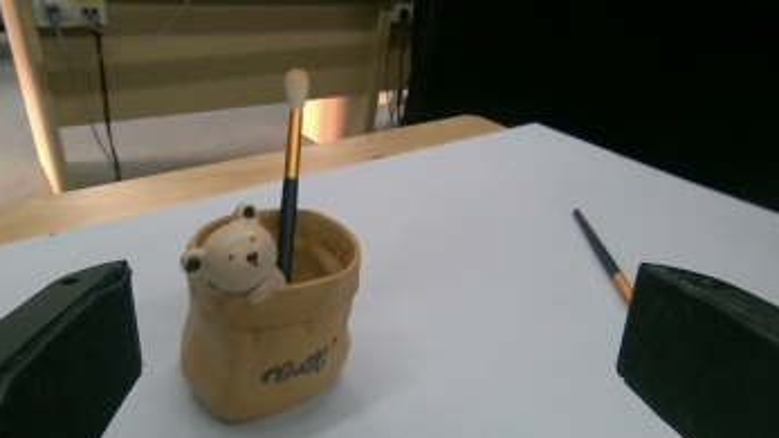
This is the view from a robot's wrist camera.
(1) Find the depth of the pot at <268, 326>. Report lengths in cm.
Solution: I'd estimate 20.0 cm.
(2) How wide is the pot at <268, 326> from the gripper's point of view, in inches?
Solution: Around 2.8 in across.
